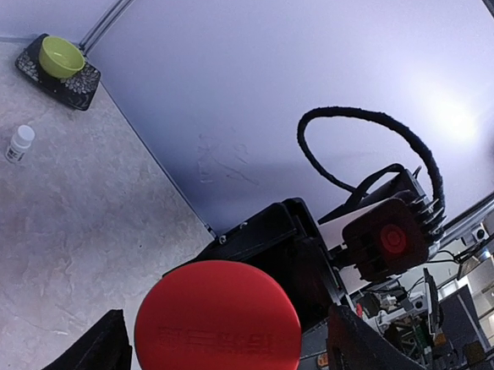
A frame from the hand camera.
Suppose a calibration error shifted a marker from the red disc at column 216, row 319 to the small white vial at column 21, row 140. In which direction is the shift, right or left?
Left
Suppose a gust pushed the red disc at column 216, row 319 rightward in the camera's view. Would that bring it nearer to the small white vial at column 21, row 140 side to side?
No
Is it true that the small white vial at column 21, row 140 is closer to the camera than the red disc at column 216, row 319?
No
